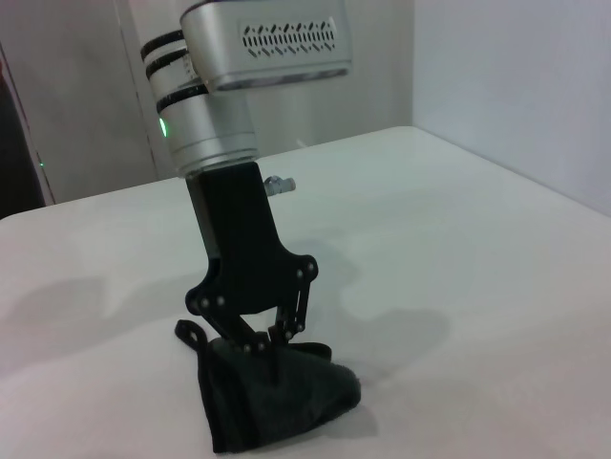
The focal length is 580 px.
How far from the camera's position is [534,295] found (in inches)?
19.24

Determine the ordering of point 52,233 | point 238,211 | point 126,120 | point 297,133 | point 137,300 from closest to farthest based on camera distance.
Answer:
1. point 238,211
2. point 137,300
3. point 52,233
4. point 297,133
5. point 126,120

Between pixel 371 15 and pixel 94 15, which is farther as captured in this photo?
pixel 94 15

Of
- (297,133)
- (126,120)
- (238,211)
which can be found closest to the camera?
(238,211)

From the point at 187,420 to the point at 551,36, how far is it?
50.6 centimetres

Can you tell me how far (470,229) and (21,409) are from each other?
42.9cm

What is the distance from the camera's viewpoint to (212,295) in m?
0.332

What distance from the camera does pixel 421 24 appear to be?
792 mm

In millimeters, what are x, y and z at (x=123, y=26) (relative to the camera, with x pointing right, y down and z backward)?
(-589, -642, -1829)

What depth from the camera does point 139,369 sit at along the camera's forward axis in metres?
0.444

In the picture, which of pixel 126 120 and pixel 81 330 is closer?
pixel 81 330

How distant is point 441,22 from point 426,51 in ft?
0.163

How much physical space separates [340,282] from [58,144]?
1651 millimetres

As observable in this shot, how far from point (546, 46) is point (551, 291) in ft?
0.885

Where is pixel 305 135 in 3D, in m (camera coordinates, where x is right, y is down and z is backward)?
(-0.019, -0.278, -1.674)

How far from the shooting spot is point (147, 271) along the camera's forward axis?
0.568 metres

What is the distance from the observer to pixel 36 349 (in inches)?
18.62

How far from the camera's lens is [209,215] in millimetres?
328

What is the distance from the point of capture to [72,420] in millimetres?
403

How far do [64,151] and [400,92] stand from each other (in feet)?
4.072

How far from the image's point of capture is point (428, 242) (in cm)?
57.6

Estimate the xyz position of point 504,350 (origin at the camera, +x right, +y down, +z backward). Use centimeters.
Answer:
(14.3, 8.8, -43.2)

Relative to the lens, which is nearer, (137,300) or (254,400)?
(254,400)
